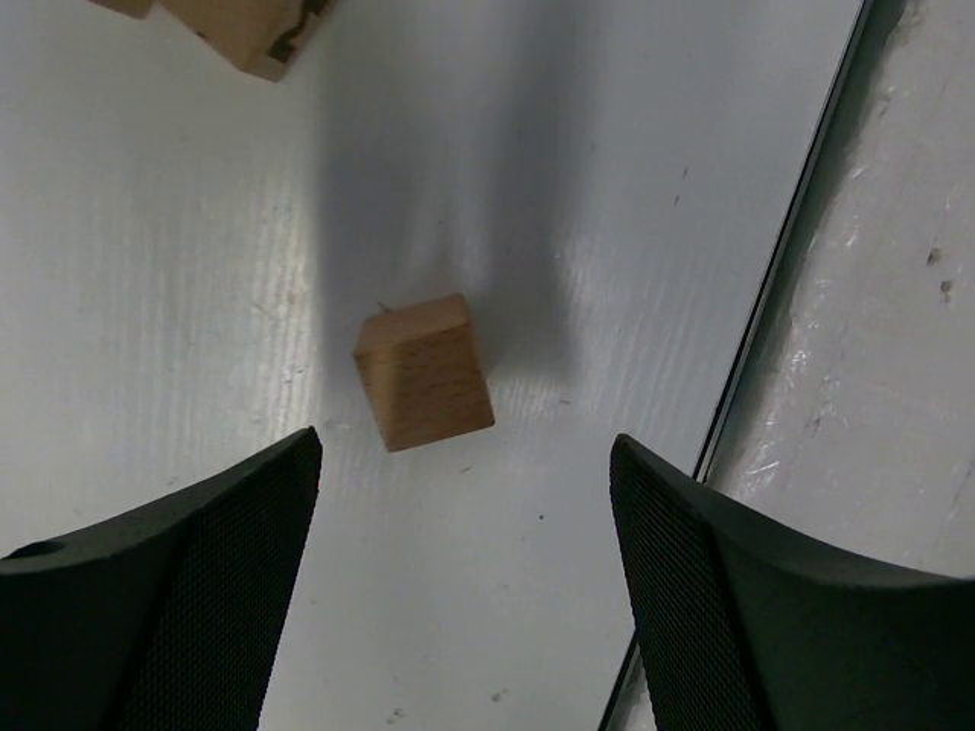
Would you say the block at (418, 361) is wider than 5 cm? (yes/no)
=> no
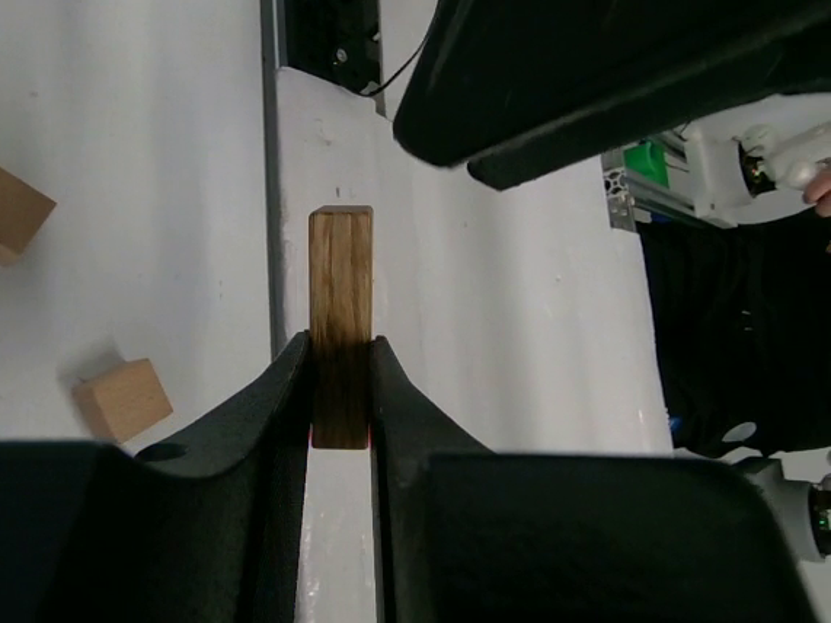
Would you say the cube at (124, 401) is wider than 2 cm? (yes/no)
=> yes
